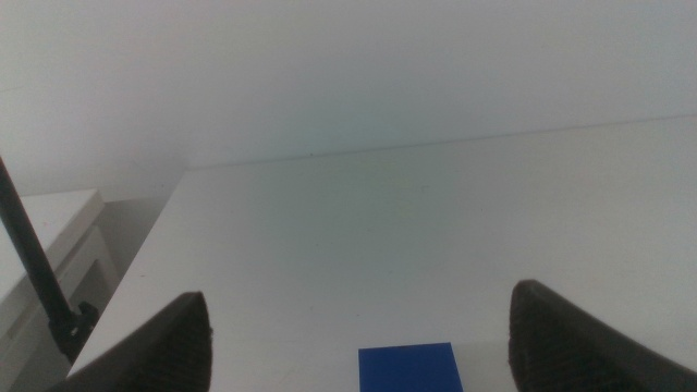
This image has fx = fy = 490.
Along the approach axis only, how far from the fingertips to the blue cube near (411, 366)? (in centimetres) Still 10.7cm.
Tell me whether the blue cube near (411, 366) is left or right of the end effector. It's right for the blue cube near (411, 366).
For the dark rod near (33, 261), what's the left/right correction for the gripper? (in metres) Just about 0.289m to the left.
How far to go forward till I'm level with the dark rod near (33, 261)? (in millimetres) Around 298mm forward.
